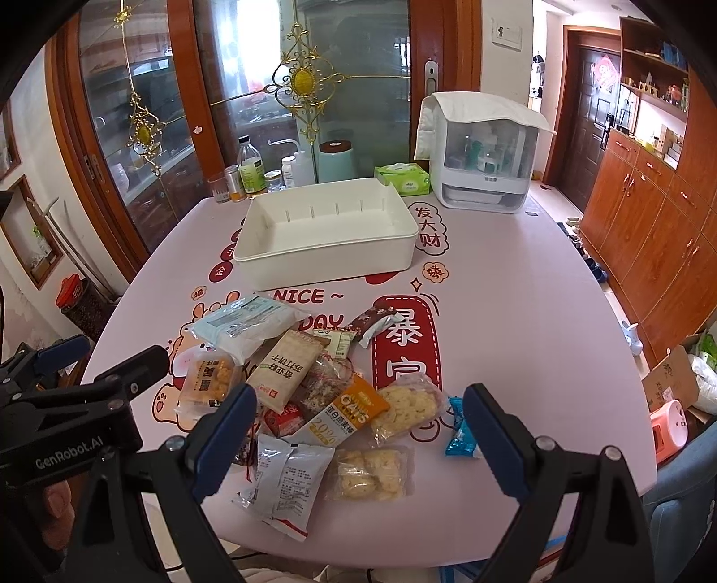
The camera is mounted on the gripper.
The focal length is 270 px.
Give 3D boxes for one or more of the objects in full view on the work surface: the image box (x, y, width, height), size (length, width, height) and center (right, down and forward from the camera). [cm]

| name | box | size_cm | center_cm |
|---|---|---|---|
| white blue plastic package | [189, 295, 119, 71] | [12.6, 11.7, 7.3] | [-16.1, 5.1, 37.9] |
| brown candy wrapper | [346, 302, 58, 46] | [7.8, 4.7, 2.1] | [2.4, 4.6, 40.6] |

